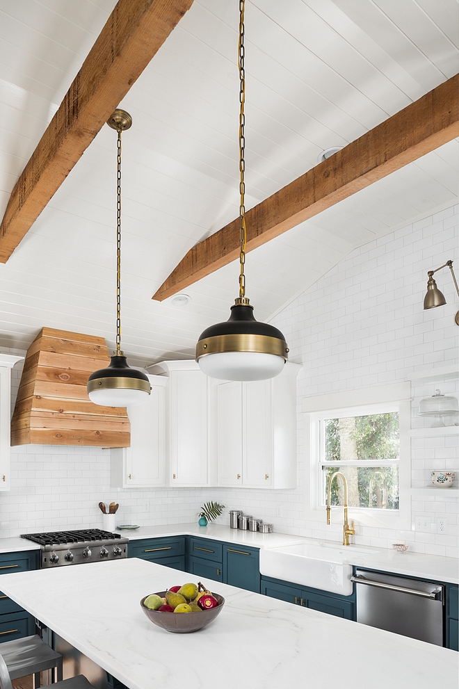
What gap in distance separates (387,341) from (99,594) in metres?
2.91

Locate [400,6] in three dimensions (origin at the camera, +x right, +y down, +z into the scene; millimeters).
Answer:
(779, -1535, 2510)

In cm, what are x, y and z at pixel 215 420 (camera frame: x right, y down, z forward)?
(-15, 79, 576)

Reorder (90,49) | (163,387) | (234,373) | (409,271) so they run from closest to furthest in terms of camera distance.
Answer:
(234,373) < (90,49) < (409,271) < (163,387)

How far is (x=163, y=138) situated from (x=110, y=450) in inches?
130

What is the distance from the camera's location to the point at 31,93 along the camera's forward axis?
3.03 metres

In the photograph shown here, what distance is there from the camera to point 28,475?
507 centimetres

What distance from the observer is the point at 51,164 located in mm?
2938

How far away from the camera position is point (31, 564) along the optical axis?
441cm

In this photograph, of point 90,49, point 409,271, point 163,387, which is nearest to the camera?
point 90,49

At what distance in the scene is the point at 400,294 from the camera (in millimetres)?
4453

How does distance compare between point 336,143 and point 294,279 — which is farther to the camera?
point 294,279

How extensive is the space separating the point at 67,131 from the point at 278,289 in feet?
9.52

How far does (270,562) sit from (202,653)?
254cm

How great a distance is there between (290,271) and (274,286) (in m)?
0.23

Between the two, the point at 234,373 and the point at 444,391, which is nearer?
the point at 234,373

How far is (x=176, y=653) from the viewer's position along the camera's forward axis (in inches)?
76.8

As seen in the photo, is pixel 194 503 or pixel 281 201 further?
pixel 194 503

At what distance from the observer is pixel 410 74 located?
9.64 ft

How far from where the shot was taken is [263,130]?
3.39 meters

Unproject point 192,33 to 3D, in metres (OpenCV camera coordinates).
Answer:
(-0.18, -1.53, 2.71)

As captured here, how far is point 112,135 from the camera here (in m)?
3.37

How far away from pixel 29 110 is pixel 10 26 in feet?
1.75
